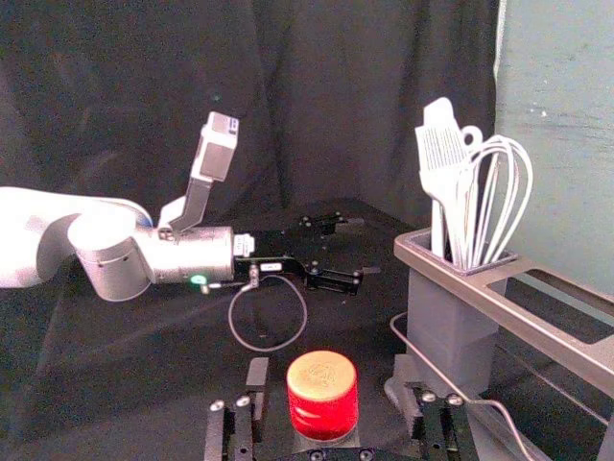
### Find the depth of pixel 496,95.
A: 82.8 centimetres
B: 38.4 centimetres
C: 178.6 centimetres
A

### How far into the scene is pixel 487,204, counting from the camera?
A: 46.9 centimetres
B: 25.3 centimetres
B

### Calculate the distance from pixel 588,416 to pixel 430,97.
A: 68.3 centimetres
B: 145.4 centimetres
A

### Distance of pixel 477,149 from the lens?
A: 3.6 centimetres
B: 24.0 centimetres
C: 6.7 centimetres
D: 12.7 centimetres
B

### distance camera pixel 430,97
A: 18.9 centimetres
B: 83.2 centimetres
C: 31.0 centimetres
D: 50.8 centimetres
B

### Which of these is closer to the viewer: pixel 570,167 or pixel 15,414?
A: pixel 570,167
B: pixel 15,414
B

